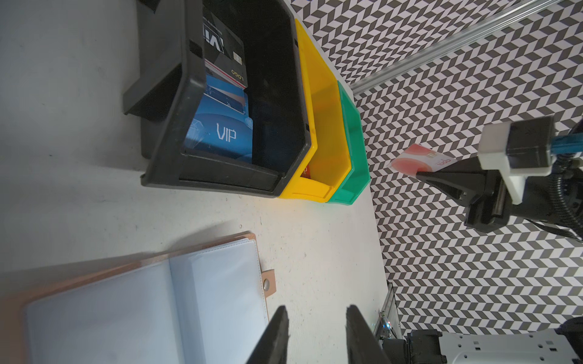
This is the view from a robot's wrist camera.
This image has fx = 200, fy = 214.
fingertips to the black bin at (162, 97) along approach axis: 7.2 cm.
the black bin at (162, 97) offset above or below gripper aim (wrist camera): 8.1 cm up.
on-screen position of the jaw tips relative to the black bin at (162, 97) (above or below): Below.
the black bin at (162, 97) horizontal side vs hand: Left.
